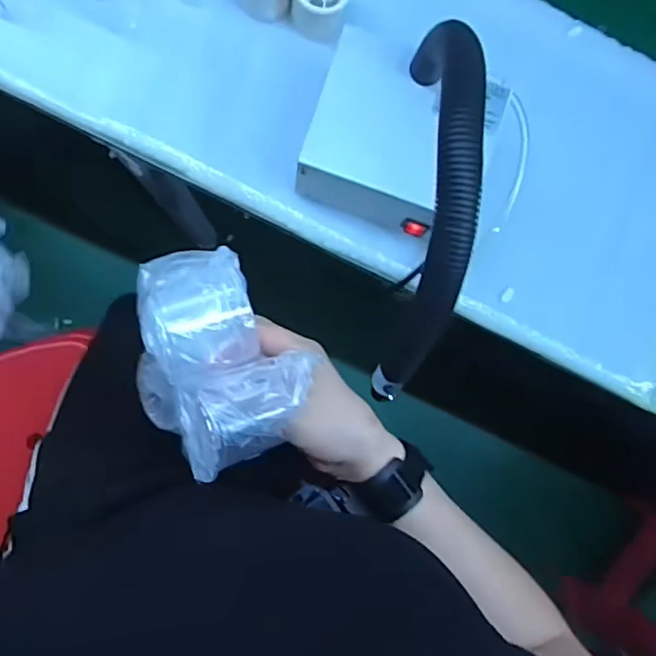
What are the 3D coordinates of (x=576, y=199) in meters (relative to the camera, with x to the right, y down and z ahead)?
(0.278, -0.144, 0.636)

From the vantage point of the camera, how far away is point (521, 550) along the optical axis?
134.6cm

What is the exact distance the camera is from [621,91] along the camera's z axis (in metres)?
0.617

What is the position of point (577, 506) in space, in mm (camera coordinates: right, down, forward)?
(519, 372, 1184)

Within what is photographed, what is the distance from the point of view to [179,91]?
1.975ft

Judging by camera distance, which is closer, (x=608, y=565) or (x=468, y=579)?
(x=468, y=579)

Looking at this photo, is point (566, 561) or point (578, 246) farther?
point (566, 561)

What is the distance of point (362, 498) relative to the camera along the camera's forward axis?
14.91 inches

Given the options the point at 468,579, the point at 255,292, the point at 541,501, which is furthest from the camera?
the point at 255,292

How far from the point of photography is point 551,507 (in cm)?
124.0

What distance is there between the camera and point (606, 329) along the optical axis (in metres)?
0.638

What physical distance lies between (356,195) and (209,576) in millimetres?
383

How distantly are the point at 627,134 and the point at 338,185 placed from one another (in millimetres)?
330

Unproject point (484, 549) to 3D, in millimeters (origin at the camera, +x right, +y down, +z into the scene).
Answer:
(107, 152, 391)

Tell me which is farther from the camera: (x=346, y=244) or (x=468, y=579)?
(x=346, y=244)

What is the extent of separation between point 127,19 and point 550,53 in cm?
44.9

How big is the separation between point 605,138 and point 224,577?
0.592m

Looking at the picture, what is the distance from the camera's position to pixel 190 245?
1.376 metres

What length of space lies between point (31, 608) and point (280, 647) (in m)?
0.128

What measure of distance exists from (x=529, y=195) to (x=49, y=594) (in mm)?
587

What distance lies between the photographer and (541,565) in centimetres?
128.9

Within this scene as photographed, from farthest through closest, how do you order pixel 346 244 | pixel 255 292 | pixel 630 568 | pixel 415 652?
pixel 255 292 > pixel 630 568 > pixel 346 244 > pixel 415 652

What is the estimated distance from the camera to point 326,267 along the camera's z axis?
1.291m
